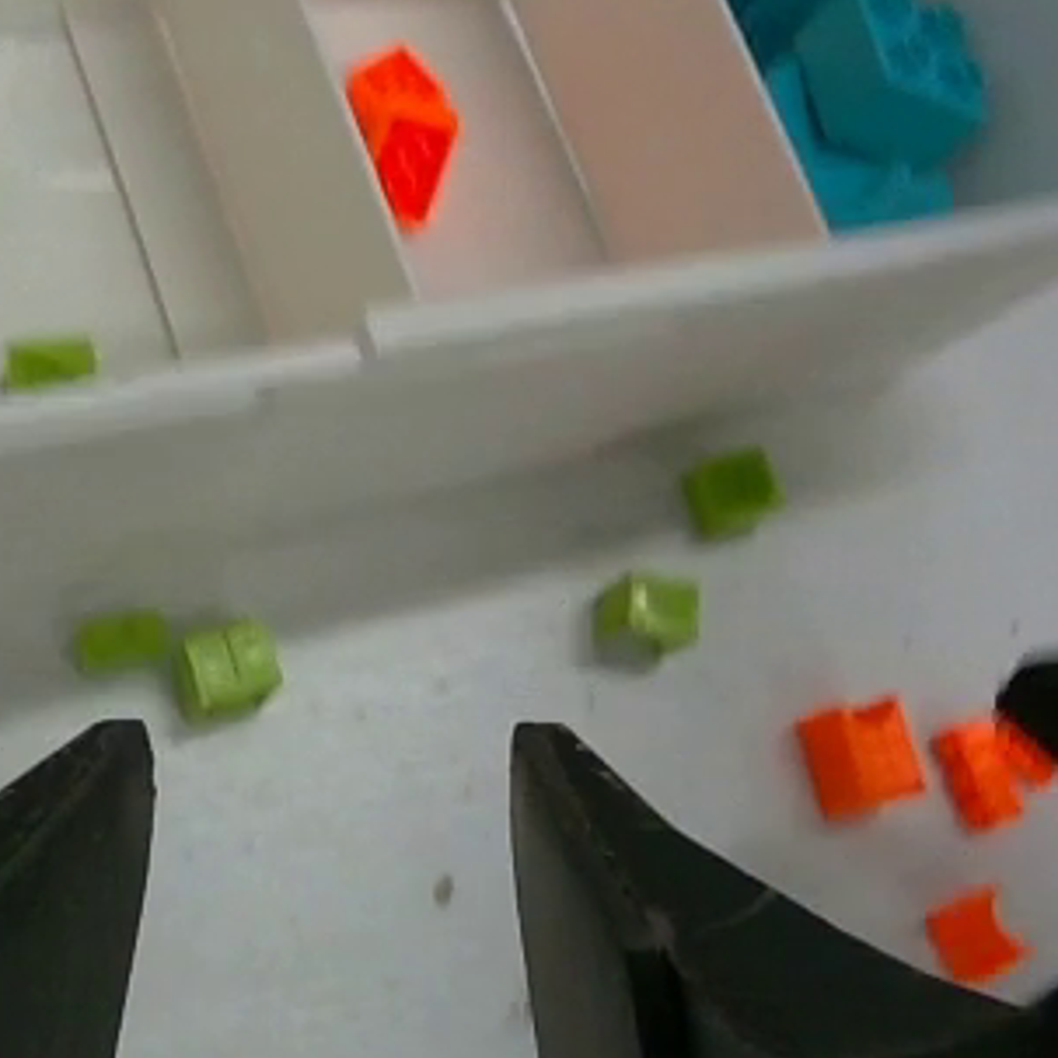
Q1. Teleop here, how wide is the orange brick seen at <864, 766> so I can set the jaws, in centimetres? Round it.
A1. 2 centimetres

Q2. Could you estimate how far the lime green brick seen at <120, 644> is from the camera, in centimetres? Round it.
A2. 25 centimetres

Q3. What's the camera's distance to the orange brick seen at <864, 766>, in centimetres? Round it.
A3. 28 centimetres

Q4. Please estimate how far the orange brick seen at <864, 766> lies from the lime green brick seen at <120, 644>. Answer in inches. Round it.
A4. 6 inches

